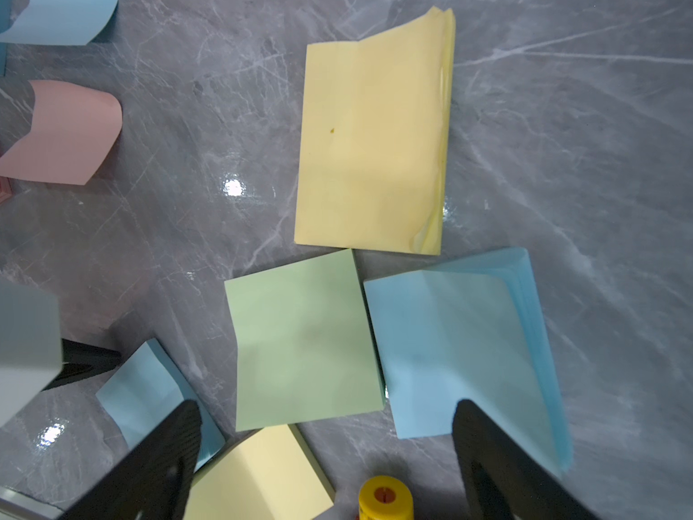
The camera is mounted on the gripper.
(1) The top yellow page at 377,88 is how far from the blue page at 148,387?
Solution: I get 21.3 cm.
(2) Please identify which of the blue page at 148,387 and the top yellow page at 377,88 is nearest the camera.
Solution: The top yellow page sits closer.
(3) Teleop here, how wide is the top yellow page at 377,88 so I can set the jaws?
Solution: Just about 7.7 cm.
